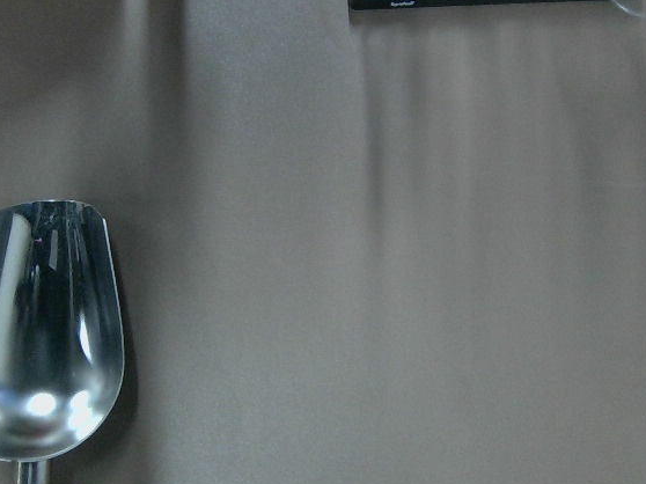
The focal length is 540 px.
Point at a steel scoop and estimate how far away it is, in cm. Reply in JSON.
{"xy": [31, 371], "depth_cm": 30.1}
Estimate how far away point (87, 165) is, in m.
0.333
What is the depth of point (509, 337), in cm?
36.3
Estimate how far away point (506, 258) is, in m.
0.363
